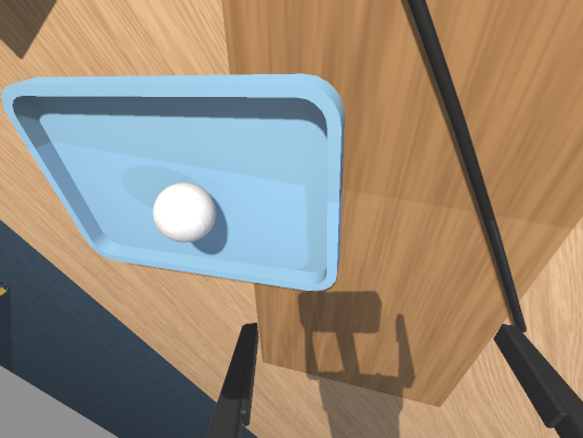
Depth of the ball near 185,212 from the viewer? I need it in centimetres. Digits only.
20.1

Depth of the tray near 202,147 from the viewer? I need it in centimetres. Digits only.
21.0

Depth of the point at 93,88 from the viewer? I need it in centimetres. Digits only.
18.7

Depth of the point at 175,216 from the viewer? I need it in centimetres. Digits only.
20.0

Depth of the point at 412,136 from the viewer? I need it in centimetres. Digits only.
17.4

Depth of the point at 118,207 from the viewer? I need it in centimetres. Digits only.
26.9

